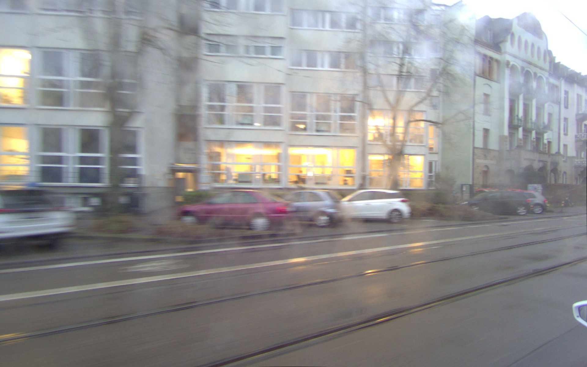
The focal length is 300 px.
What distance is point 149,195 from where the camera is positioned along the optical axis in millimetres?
16072

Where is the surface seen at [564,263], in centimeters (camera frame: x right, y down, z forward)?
(549, 152, 615)

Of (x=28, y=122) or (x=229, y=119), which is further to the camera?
(x=229, y=119)

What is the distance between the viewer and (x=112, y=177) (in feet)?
30.9

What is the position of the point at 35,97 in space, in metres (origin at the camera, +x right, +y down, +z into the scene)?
(-13.02, -4.25, 15.08)

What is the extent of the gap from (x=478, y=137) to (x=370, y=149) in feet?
42.4

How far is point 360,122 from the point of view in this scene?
86.5 ft

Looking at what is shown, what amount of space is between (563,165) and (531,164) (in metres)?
15.6

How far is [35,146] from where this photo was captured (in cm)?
1509

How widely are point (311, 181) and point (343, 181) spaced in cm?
245

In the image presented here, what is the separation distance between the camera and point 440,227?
11647 mm

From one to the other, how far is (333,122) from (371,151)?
4079 mm

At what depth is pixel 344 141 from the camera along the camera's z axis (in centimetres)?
2191

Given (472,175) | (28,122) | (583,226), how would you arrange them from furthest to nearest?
1. (472,175)
2. (28,122)
3. (583,226)

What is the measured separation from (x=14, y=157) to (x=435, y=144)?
3398 centimetres

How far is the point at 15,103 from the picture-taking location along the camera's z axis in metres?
15.0

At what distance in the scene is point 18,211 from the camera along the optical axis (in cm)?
634

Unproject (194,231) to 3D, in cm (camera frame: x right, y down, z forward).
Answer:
(-276, 120, 824)

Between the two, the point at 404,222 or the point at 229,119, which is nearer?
the point at 404,222

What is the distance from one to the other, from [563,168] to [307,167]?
4138 centimetres

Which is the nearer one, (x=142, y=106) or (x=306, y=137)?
(x=142, y=106)

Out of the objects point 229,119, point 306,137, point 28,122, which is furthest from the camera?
point 306,137

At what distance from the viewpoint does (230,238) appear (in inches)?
326
